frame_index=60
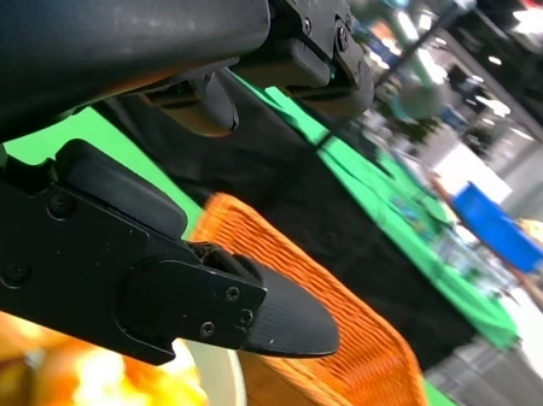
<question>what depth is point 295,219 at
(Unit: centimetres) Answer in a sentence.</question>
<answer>The estimated depth of point 295,219 from the camera is 102.4 centimetres.</answer>
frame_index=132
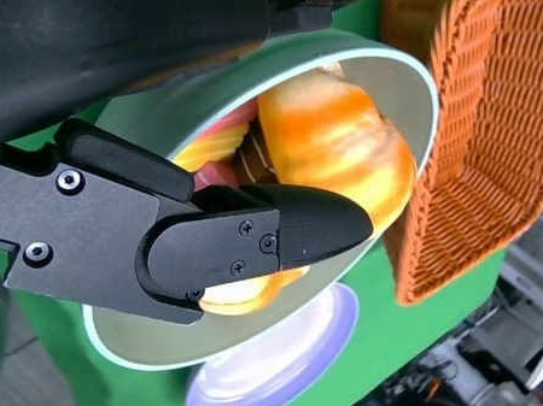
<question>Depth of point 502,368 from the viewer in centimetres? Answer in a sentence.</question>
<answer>Along the camera's viewing axis, point 502,368 is 281.4 centimetres out.</answer>
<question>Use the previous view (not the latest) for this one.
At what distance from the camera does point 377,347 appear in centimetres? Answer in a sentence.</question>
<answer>The depth of point 377,347 is 55.4 centimetres.</answer>
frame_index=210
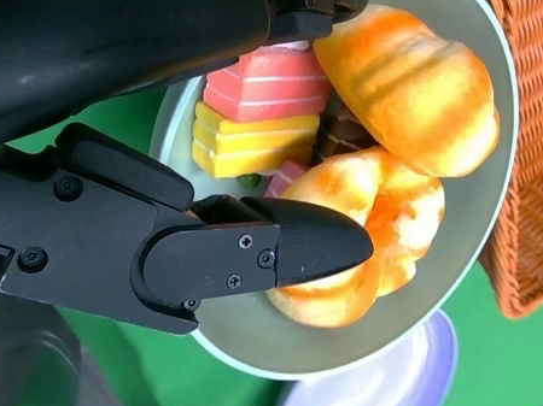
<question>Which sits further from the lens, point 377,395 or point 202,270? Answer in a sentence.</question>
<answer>Measured from the camera, the farther of point 202,270 and point 377,395 is point 377,395.</answer>
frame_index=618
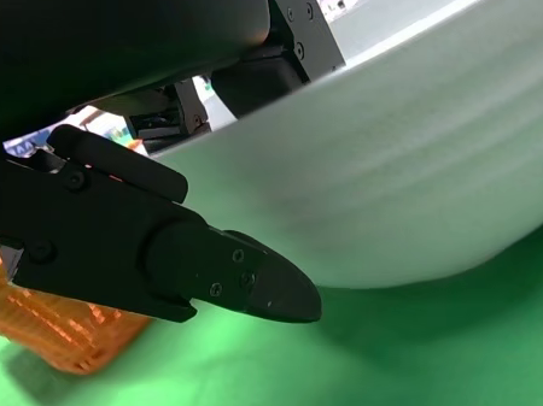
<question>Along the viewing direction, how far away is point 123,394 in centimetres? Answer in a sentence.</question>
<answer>The depth of point 123,394 is 22.5 centimetres.</answer>
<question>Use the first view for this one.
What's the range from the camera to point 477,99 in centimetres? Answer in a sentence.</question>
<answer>The camera is separated from point 477,99 by 437.3 centimetres.</answer>
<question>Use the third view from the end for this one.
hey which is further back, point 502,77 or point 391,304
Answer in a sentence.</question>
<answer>Seen from the camera, of point 502,77 and point 391,304 the further one is point 391,304.</answer>
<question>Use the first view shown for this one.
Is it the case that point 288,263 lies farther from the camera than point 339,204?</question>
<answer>nope</answer>
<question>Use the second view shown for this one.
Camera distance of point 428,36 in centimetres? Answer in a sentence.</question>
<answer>The range from the camera to point 428,36 is 26.4 centimetres.</answer>
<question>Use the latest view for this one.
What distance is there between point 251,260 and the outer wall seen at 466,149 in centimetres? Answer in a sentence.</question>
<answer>The straight-line distance between point 251,260 and the outer wall seen at 466,149 is 6.2 centimetres.</answer>
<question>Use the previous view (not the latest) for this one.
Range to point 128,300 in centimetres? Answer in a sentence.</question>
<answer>Judging by eye, point 128,300 is 11.3 centimetres from the camera.</answer>
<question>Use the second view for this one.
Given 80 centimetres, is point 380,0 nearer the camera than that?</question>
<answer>yep</answer>
